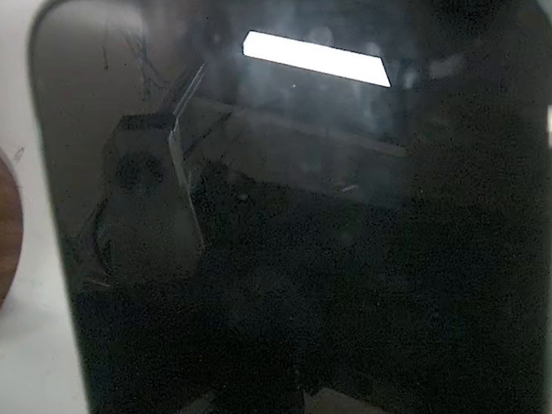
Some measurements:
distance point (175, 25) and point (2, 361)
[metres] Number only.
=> 0.185
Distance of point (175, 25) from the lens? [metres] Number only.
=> 0.069
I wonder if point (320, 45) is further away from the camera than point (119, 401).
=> No.
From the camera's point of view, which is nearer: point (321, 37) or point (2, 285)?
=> point (321, 37)
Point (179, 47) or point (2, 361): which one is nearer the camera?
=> point (179, 47)
